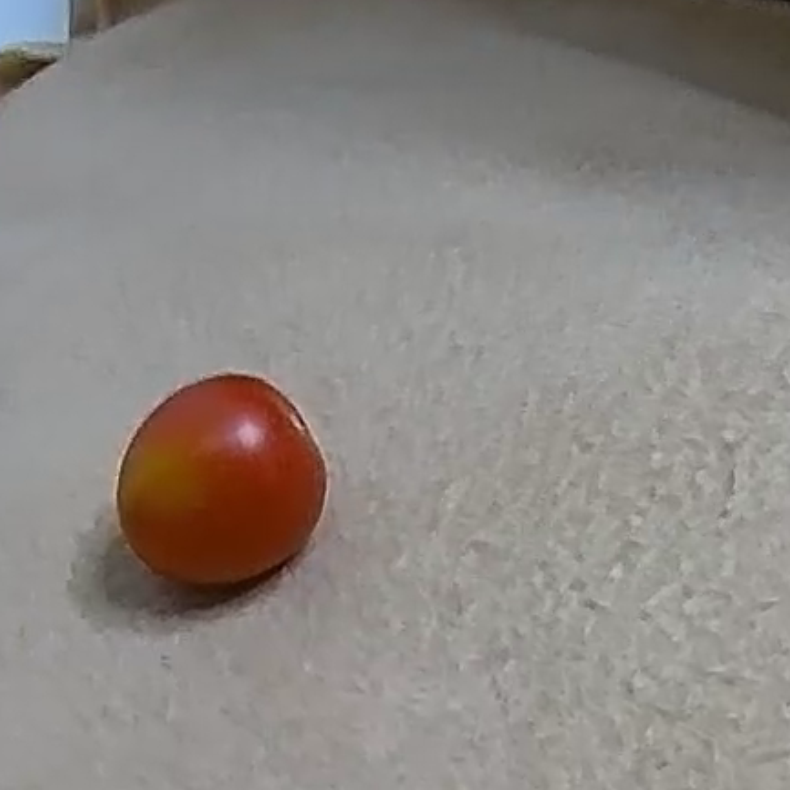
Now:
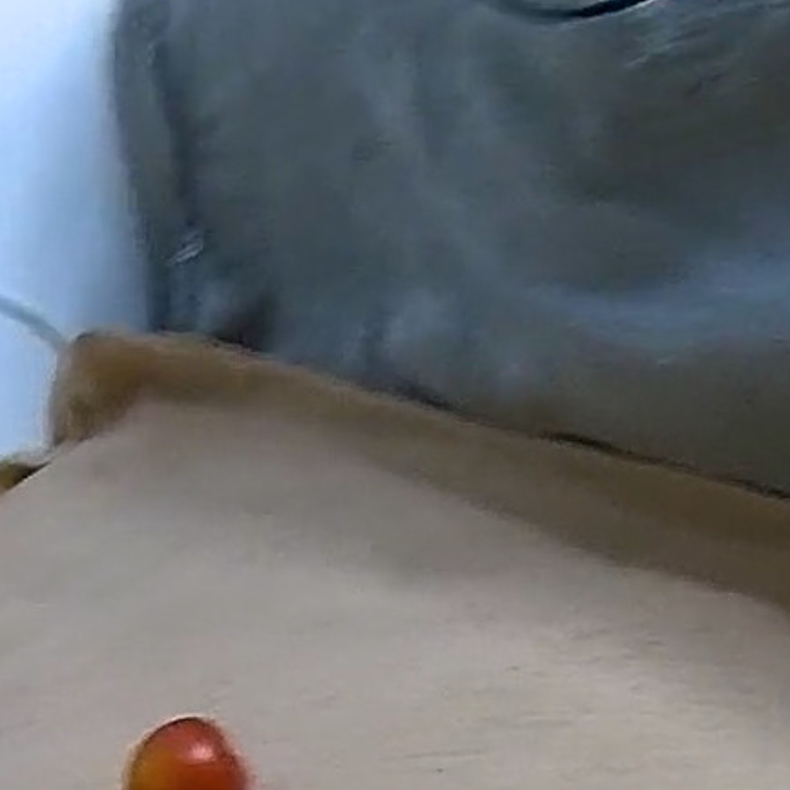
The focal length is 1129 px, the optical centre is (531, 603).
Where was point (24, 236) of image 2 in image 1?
out of view
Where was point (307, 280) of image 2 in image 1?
out of view
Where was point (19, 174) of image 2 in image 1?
out of view
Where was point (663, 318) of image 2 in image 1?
out of view
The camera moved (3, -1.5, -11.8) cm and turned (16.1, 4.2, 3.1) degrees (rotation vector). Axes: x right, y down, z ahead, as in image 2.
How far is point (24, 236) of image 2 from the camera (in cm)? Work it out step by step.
In image 1: out of view, so can't triangulate
Estimated depth: about 42.1 cm
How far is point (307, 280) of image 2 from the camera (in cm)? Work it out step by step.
In image 1: out of view, so can't triangulate
Estimated depth: about 42.7 cm
